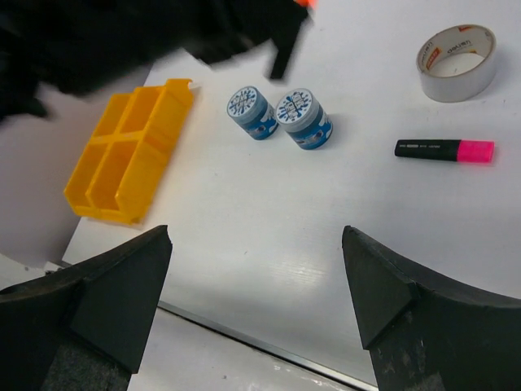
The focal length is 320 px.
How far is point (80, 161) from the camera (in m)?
0.766
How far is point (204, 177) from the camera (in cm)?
61.0
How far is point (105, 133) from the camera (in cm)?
80.5
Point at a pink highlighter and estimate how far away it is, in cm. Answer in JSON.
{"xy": [464, 151], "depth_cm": 35.9}
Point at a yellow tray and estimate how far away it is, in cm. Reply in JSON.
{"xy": [131, 117], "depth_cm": 73.7}
